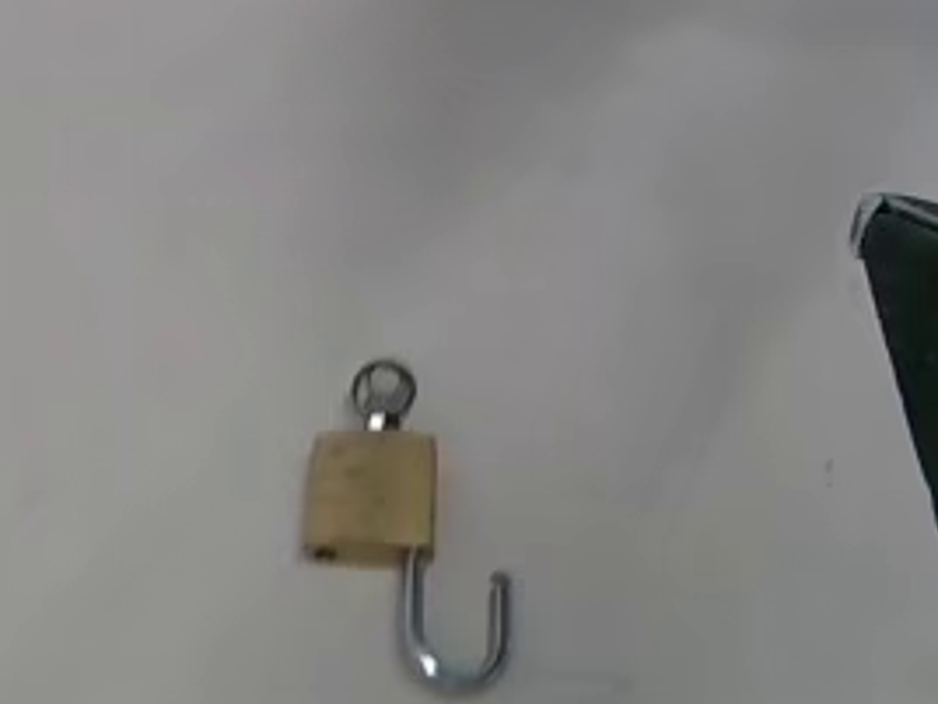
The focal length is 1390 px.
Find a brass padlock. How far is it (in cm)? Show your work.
Position in the image: (369, 481)
Edges: (309, 464), (435, 464)
Size in pixels = 435 - 309 = 126 px
Real size ≈ 2.2 cm
Depth = focal length · real size / size in pixels = 1390 · 2.2 / 126 = 24.3 cm
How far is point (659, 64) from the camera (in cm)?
30.6
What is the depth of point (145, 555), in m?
0.233
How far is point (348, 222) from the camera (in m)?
0.282
